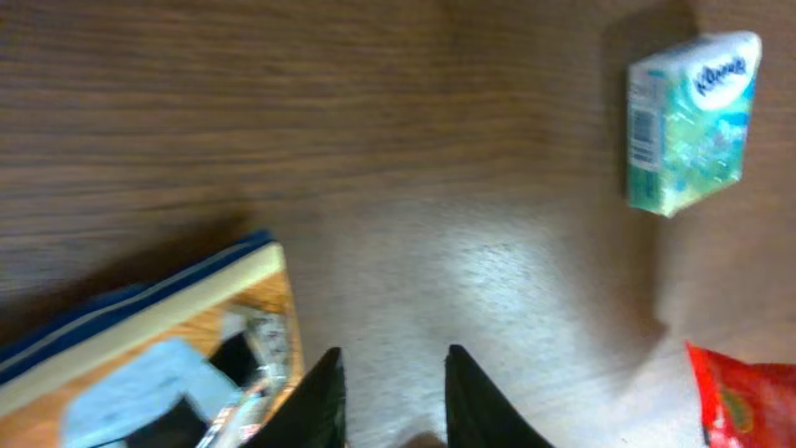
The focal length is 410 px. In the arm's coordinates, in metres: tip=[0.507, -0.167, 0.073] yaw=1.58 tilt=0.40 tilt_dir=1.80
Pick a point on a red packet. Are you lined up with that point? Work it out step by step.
Red packet: at (748, 391)
Spot straight below the gripper: (322, 241)
Gap right in the picture ≈ 0.260 m
Gap up in the picture ≈ -0.125 m
Picture right, in the arm's axes = (cos(yaw), sin(yaw)) = (cos(1.58), sin(1.58)) = (-0.009, 1.000)
Picture up, in the arm's axes = (-sin(yaw), cos(yaw)) = (-1.000, -0.009)
Move = gap right · picture right + gap up · picture up = 0.260 · (-0.009, 1.000) + (-0.125) · (-1.000, -0.009) = (0.123, 0.261) m
Goal = tip + move = (0.507, -0.167) + (0.123, 0.261) = (0.630, 0.094) m
Distance to move = √(0.123² + 0.261²) = 0.289 m
Lined up (within 0.02 m)? 0.289 ≥ 0.02, so no
